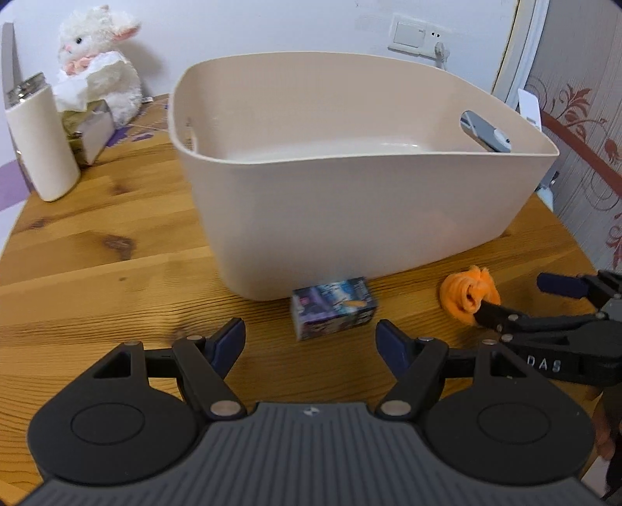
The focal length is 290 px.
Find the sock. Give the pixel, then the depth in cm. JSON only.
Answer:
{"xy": [467, 296], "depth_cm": 18.8}

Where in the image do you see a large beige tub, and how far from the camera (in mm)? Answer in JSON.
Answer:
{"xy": [350, 218], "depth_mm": 135}

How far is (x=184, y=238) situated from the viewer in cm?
22.7

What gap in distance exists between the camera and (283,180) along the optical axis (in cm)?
10.6

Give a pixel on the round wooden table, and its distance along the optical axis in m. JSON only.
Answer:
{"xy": [97, 265], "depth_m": 0.200}

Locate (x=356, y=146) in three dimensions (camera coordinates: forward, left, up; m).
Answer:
(0.327, -0.053, 0.128)

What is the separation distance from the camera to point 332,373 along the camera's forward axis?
169mm

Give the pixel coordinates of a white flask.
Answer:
[41, 144]

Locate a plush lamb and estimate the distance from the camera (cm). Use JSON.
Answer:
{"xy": [101, 66], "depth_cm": 26.7}

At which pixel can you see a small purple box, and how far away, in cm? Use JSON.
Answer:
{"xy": [334, 308], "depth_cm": 17.2}

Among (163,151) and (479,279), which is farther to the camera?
(163,151)

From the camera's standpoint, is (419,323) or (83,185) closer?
(419,323)

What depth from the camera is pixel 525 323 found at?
13.5 cm

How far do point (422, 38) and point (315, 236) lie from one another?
64.3 cm

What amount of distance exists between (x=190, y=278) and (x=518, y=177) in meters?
0.25

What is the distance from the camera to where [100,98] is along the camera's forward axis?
0.30m

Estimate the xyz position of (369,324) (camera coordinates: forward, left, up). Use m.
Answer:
(0.192, -0.039, -0.048)

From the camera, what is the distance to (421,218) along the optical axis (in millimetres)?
154

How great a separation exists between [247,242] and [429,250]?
12.8 cm

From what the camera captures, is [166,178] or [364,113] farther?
[364,113]

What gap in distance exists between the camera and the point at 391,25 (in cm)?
45.7

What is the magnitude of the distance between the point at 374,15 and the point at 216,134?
46.6 cm

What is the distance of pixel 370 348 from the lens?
181 millimetres
